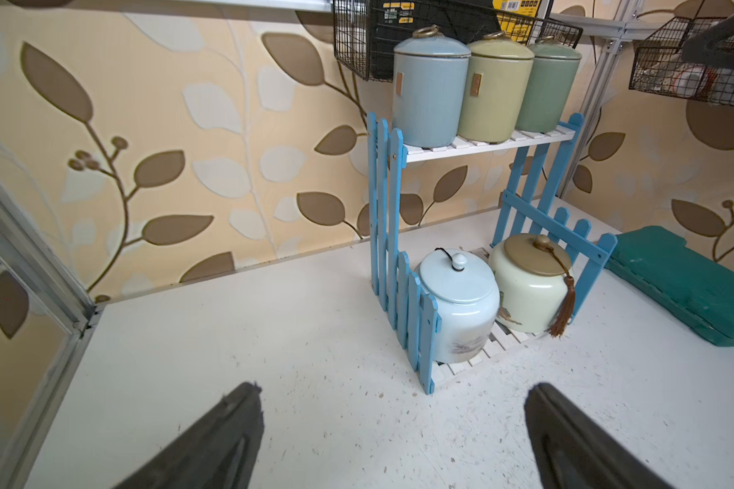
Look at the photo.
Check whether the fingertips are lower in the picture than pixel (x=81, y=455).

No.

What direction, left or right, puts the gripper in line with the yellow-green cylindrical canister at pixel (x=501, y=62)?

The yellow-green cylindrical canister at pixel (x=501, y=62)? right.

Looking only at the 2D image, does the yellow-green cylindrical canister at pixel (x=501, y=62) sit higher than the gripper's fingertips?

Yes.

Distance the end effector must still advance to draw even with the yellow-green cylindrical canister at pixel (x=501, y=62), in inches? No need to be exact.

About 11 inches, forward only.

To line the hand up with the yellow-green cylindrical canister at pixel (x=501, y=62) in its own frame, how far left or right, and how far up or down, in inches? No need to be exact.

It's 4 inches right and 4 inches up in the gripper's frame.

